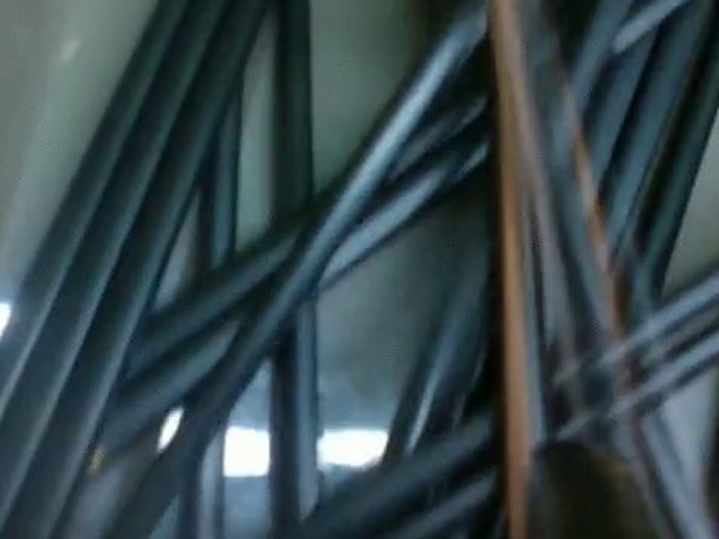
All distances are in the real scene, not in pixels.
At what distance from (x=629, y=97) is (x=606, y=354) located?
0.132 feet

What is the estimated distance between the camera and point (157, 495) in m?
0.191

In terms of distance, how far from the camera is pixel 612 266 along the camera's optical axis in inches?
7.89

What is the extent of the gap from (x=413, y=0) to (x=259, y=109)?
0.030 meters

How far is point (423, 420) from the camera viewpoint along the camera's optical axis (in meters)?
0.197

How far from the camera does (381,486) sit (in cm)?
19.2

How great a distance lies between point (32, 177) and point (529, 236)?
7.3 centimetres

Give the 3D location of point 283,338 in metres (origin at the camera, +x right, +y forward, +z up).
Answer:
(-0.011, 0.197, -0.010)

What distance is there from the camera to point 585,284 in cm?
19.9

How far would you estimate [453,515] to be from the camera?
0.191 meters

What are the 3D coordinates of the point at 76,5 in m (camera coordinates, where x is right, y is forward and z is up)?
(-0.043, 0.205, 0.040)

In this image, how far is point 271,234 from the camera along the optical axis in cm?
19.8

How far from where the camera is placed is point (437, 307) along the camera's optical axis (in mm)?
202

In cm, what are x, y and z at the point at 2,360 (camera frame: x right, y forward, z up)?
(-5.0, 19.0, -1.3)

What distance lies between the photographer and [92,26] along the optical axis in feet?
0.671

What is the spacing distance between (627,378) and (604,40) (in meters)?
0.051

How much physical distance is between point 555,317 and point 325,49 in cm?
5.3

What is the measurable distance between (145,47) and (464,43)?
0.048 m
